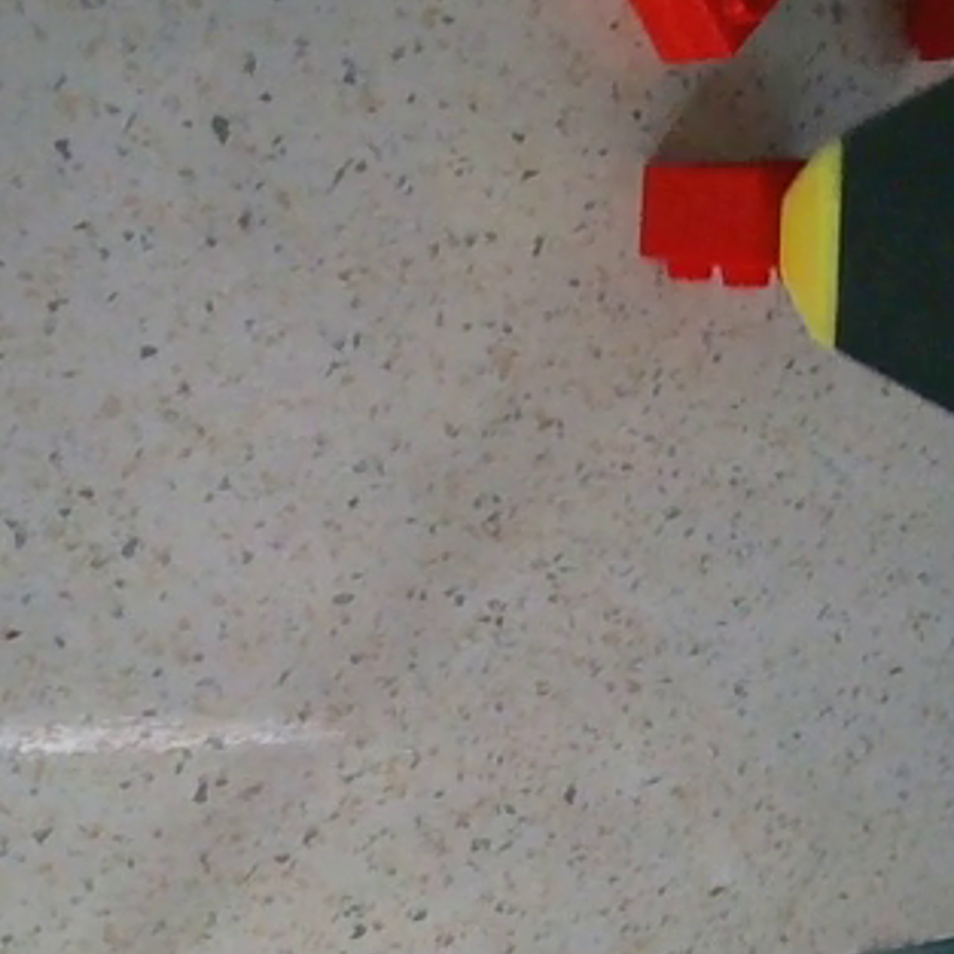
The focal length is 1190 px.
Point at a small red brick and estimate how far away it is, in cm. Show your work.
Location: (717, 220)
Endpoints: (713, 277), (722, 161)
Apparent size = √((722 - 713)² + (277 - 161)²) = 116 px
Physical size ≈ 2.3 cm
Depth = focal length · physical size / apparent size = 1190 · 2.3 / 116 = 23.6 cm
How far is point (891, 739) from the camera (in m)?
0.360
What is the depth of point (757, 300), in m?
0.280
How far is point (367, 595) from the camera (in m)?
0.244
